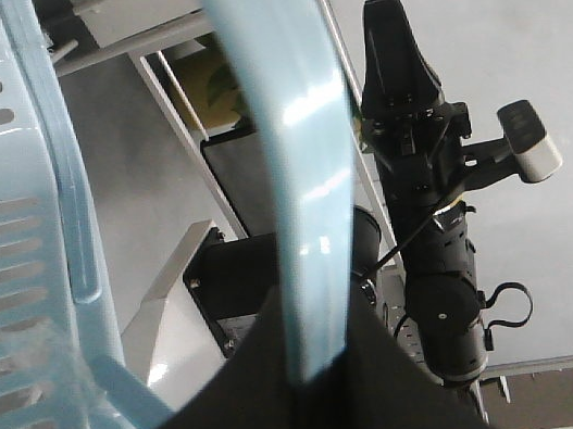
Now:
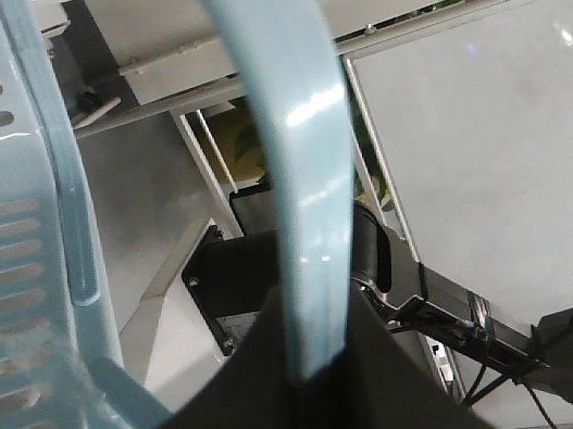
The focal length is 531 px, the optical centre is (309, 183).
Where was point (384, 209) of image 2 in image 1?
[364, 151]
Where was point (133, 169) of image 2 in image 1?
[98, 118]
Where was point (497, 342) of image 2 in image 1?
moved
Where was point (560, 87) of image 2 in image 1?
[550, 13]
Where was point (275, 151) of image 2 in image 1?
moved
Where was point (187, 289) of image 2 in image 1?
moved
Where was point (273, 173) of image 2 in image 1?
moved
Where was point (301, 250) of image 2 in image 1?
moved
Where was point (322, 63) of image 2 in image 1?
moved
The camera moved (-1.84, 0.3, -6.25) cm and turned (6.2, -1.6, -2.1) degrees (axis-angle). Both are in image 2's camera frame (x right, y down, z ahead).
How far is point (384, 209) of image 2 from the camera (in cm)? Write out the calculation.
In image 1: (364, 151)
Lens distortion: small
With the camera's turn undone = (364, 151) rotated by (-6.2, 1.6, 2.1) degrees = (379, 211)
Shift in x = 379 − 384 = -5 px, too small to triangulate
Estimated depth ≈ 121.3 cm
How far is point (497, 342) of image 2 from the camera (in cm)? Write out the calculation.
In image 1: it moved, so can't triangulate
Estimated depth ≈ 47.4 cm
